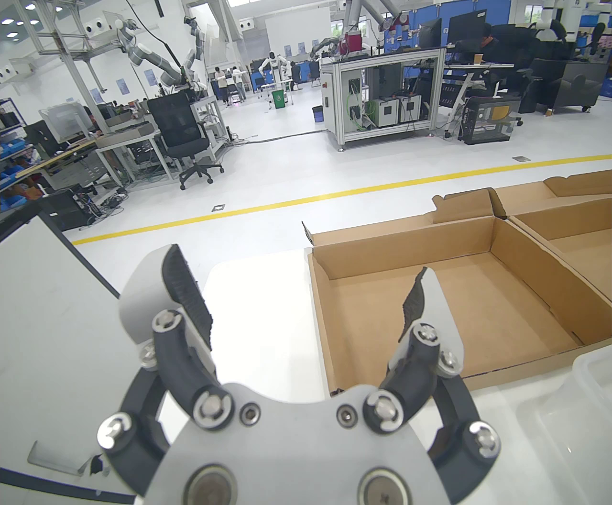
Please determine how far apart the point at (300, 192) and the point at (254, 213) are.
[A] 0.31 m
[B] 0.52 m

B

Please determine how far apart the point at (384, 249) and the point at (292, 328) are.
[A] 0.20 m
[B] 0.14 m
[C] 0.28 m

A

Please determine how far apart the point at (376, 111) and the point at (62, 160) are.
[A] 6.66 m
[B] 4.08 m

B

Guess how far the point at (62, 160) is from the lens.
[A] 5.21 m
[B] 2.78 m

B

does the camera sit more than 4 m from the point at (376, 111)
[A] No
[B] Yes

A

